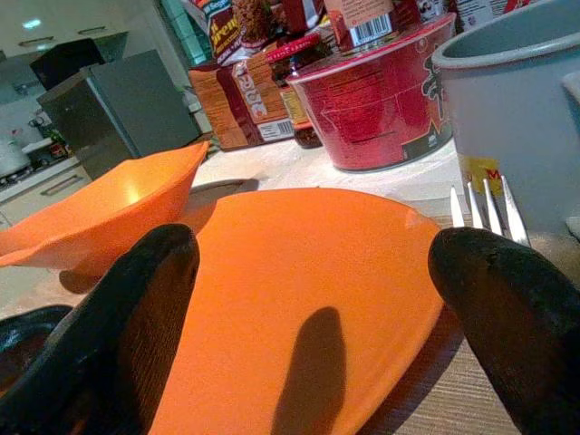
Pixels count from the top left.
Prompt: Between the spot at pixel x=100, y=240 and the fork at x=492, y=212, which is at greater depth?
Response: The spot at pixel x=100, y=240.

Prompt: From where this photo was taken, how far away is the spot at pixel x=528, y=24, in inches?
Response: Roughly 6.3 inches.

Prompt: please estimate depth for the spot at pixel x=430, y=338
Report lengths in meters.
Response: Roughly 0.120 meters.

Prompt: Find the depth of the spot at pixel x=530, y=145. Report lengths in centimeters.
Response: Roughly 12.3 centimeters.

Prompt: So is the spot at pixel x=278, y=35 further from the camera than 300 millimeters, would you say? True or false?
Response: True.

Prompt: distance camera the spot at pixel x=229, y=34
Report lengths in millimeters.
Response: Roughly 430 millimeters.

